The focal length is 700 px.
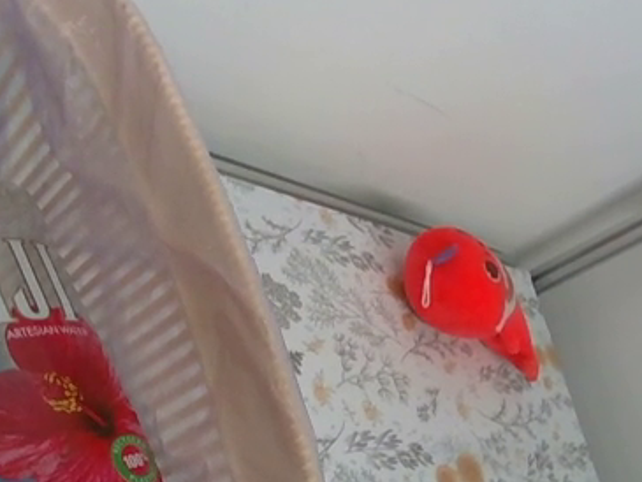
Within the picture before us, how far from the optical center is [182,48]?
0.569 metres

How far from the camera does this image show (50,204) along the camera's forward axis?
7.93 inches

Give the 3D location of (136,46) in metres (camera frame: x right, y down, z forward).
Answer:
(-0.045, -0.047, 0.175)

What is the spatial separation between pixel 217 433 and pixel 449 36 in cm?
52.4

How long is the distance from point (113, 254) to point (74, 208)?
19mm

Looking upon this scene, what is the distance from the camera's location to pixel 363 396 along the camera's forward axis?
0.611m

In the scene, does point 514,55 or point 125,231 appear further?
point 514,55

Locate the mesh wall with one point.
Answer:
[180, 352]

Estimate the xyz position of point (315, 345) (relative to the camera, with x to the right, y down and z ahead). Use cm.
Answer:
(-0.5, 9.2, 60.3)

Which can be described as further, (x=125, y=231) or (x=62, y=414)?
(x=125, y=231)

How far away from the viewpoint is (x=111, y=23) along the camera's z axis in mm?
176

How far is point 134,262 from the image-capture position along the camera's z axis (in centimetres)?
18.4

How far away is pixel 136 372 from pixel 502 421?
63.0 centimetres

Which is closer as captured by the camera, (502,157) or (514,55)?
(514,55)

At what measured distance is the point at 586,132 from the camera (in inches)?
30.99

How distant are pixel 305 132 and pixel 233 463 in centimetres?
55.8

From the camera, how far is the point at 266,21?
1.843ft

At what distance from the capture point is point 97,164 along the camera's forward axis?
0.187 metres
